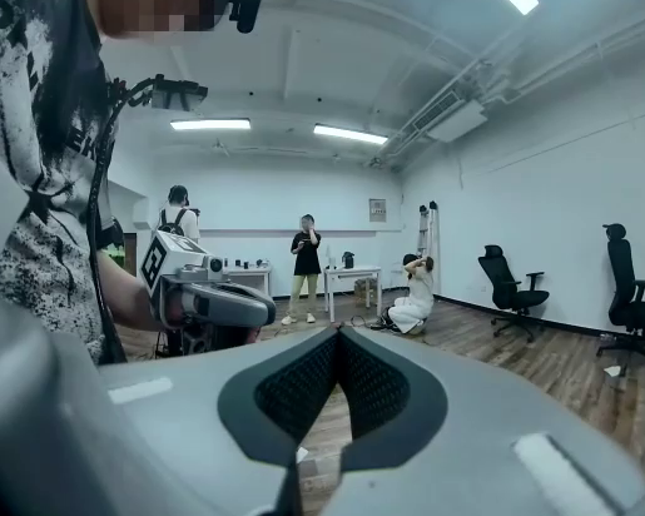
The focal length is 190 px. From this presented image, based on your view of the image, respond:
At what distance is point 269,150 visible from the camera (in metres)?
3.426

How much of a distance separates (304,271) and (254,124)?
2.658 meters

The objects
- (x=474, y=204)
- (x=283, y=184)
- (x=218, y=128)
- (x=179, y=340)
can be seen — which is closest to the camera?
(x=179, y=340)

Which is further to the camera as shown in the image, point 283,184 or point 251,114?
point 283,184

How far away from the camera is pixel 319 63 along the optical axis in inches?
67.07

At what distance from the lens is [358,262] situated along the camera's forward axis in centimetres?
417.4

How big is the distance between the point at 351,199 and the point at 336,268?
194.1 cm

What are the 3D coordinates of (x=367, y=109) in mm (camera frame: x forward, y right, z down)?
(2560, 720, -2481)

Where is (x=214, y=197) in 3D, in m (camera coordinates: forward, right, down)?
(3.446, -2.175, -1.164)

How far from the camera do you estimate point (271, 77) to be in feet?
6.278

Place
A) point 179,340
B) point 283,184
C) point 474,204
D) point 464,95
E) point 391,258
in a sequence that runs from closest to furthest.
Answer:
point 179,340 < point 464,95 < point 474,204 < point 283,184 < point 391,258

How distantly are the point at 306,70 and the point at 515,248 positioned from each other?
366.2 centimetres

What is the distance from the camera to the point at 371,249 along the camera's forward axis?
13.815ft

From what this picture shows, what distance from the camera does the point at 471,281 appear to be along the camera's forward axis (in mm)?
2528

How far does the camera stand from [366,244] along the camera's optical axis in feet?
13.705

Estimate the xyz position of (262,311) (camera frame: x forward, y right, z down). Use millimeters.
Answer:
(178, -57, 51)

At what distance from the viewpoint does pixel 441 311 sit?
8.742ft

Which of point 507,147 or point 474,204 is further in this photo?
point 474,204

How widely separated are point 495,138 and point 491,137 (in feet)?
0.237

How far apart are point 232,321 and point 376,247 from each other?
4.269 metres

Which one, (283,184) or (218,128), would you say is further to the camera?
(283,184)

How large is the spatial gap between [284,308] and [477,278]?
3.234 meters

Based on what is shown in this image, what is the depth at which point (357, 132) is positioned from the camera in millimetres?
2422
